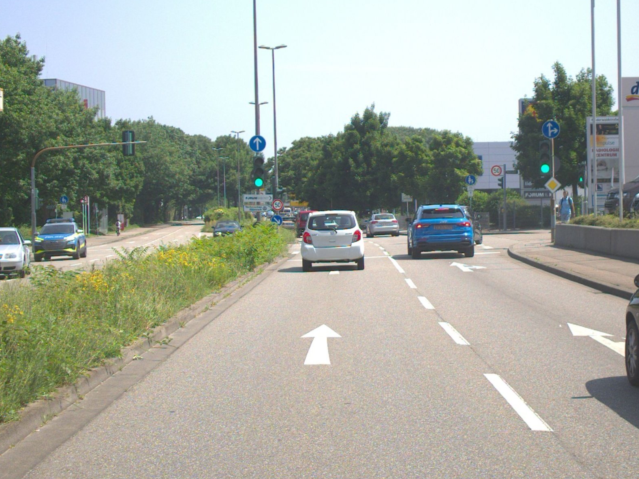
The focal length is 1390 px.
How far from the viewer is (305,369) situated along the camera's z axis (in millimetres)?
13369

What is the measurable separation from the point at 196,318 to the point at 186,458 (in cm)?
1012

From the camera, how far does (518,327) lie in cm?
1813

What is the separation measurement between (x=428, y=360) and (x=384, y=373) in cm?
113

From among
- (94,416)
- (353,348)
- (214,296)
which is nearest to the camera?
(94,416)

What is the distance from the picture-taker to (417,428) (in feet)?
32.1

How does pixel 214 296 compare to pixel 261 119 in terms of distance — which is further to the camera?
pixel 261 119

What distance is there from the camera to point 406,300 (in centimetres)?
2340

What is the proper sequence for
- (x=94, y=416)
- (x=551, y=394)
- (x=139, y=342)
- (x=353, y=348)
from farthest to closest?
1. (x=353, y=348)
2. (x=139, y=342)
3. (x=551, y=394)
4. (x=94, y=416)

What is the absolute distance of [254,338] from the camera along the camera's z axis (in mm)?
16656

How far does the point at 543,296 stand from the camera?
79.3ft

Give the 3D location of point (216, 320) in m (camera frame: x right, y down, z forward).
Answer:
(-1.46, 1.13, 19.67)

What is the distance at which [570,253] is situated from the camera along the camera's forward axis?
3816cm

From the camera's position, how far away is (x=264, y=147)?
48809 millimetres

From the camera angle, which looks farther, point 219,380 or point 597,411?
point 219,380

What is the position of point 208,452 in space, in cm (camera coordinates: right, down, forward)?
(-70, 135, 887)

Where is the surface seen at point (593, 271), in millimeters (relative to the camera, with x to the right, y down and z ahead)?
(5979, 697, 30230)

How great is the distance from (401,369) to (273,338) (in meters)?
3.60

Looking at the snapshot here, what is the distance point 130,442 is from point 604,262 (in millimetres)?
25756

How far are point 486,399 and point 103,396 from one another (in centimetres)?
314

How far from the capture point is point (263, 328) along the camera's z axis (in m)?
18.1

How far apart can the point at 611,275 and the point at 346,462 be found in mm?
20924

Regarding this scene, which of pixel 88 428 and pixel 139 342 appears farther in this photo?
pixel 139 342
